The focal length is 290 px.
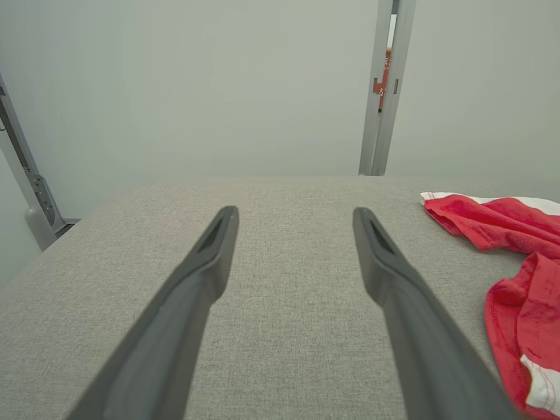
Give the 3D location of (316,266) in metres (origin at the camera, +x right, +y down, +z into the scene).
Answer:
(0.038, 0.059, 0.297)

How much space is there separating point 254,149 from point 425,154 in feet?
1.569

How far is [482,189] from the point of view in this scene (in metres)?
0.451

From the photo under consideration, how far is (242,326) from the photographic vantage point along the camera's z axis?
9.59 inches

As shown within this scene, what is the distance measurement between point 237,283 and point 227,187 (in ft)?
0.725

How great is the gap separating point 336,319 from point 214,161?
66.6 centimetres

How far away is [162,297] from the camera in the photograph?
0.229 feet

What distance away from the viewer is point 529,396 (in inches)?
7.13

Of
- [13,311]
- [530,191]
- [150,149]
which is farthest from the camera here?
[150,149]

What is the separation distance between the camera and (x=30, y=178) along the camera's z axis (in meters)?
0.864

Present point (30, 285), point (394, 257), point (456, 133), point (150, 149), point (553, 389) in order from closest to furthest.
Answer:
point (394, 257)
point (553, 389)
point (30, 285)
point (456, 133)
point (150, 149)

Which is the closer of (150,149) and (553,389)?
(553,389)

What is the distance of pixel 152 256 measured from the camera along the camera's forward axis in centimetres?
32.3

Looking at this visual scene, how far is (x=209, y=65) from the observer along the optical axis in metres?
0.691

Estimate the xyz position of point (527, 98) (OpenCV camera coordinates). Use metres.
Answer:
(0.634, -0.286, 0.690)

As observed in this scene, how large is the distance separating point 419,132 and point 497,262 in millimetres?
548

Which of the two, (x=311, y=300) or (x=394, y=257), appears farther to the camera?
(x=311, y=300)

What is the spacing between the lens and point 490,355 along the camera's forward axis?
214 millimetres

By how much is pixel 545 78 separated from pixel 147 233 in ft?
3.133

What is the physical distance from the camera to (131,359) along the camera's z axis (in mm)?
56

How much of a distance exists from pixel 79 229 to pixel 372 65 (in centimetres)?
69.0

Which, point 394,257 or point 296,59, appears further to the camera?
point 296,59

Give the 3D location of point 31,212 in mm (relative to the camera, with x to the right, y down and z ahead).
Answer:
(-597, 5, 673)
